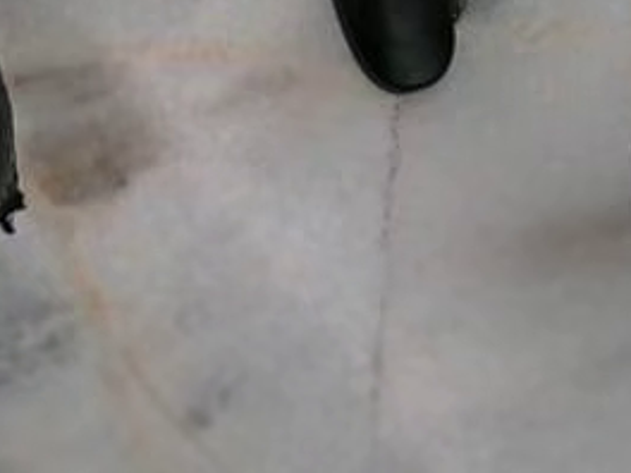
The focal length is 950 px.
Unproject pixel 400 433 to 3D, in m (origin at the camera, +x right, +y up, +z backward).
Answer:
(0.058, -0.135, -0.651)

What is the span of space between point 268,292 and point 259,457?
0.114 m

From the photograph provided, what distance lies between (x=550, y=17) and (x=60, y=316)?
382mm

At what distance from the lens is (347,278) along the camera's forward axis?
2.119ft

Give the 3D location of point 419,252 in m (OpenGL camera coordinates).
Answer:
(0.070, -0.011, -0.646)

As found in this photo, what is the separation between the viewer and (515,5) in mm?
639

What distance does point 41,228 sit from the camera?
25.23 inches

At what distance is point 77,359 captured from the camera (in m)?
0.645

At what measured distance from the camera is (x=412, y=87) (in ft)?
2.060

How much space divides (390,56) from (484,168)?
9.8cm

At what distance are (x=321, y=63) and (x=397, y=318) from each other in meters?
0.178

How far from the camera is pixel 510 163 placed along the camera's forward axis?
64.3 cm

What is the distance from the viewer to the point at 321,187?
643mm

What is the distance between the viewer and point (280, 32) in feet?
2.091

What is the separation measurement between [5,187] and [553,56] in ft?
1.915

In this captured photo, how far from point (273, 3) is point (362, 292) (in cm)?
19.9

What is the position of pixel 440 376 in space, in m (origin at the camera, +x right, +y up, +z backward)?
(0.085, -0.095, -0.650)

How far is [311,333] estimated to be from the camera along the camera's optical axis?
64.7 centimetres
